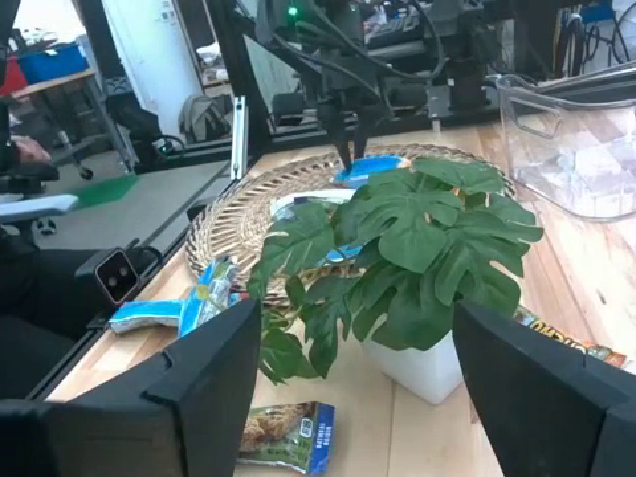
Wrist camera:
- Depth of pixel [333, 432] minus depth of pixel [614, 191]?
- Around -5.9 inches.
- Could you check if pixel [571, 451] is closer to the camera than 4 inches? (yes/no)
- Yes.
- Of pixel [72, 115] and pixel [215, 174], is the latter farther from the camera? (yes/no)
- No.
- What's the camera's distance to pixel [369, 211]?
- Around 8.1 inches.
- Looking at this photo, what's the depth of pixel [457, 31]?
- Around 24.6 inches.
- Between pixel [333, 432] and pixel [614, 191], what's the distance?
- Around 13.9 inches.
